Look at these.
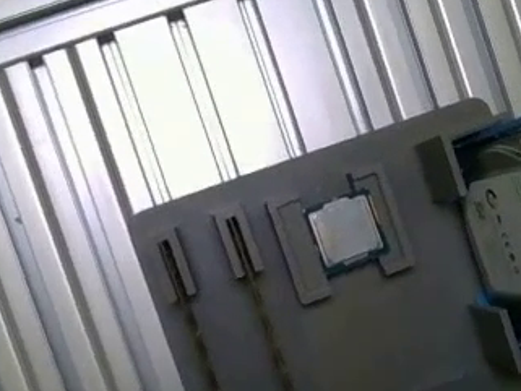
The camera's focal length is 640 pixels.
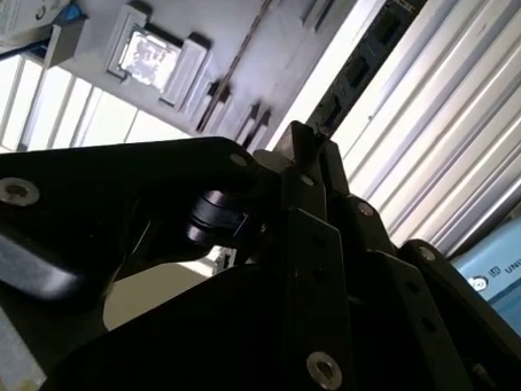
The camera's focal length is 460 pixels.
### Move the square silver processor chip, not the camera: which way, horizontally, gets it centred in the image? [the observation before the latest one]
left

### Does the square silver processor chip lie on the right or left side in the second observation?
left

